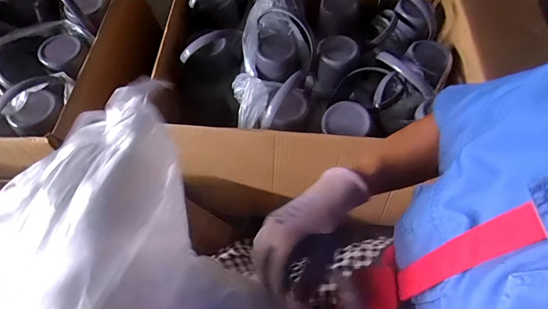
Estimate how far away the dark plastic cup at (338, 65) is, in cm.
79.5
